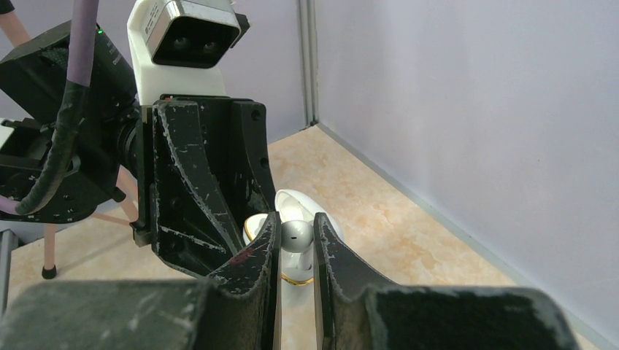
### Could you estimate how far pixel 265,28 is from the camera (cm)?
Around 70.8 cm.

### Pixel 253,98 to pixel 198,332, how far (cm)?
Around 78.6 cm.

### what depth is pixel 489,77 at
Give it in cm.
Around 44.7 cm.

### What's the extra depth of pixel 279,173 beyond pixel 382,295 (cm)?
Around 69.0 cm.

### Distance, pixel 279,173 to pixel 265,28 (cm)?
Around 32.7 cm.

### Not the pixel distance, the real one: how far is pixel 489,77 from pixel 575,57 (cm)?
Around 10.3 cm.

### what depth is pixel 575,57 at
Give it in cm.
Around 35.6 cm.

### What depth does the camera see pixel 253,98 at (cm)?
Around 78.0 cm.

